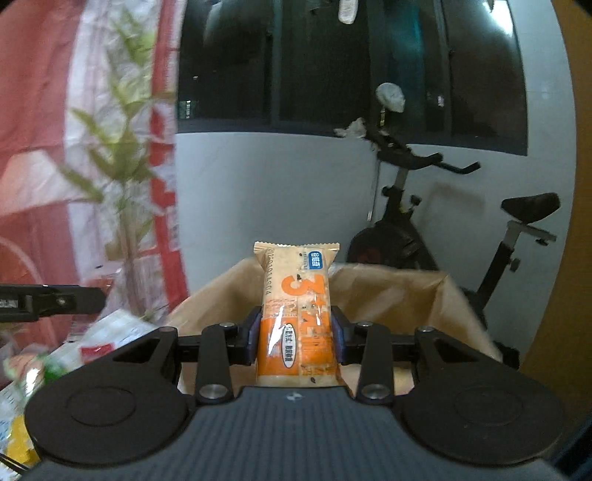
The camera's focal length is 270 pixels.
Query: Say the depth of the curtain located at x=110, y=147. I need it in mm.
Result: About 562 mm
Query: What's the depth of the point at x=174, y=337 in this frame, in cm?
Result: About 8.3 cm
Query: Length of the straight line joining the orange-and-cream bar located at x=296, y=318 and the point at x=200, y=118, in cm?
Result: About 132.6 cm
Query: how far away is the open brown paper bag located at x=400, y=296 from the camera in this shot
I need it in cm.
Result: About 35.5 cm
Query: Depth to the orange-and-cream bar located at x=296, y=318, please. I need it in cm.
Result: About 12.2 cm
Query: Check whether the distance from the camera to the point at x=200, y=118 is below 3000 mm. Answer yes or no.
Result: Yes
